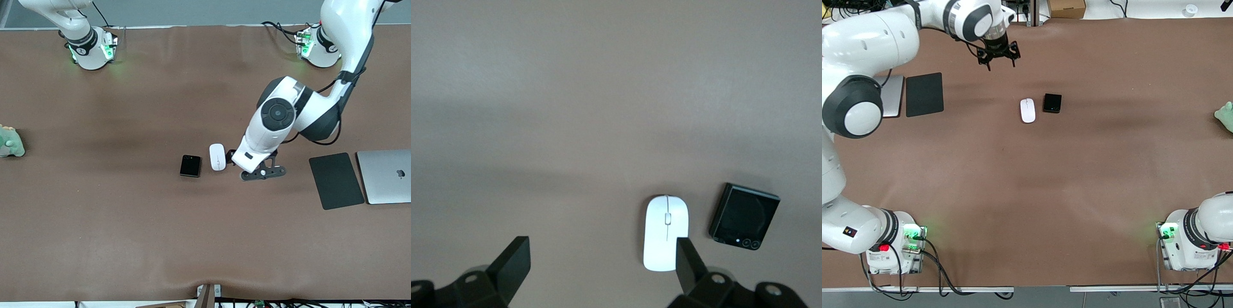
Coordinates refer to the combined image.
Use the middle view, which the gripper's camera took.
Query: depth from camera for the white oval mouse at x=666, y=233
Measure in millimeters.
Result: I'd estimate 325 mm.
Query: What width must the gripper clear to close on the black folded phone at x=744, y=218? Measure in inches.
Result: Close to 3.1 in.
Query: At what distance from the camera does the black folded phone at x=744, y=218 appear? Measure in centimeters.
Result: 34.2 cm from the camera.
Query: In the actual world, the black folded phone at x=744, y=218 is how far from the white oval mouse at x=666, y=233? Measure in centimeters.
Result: approx 11.4 cm
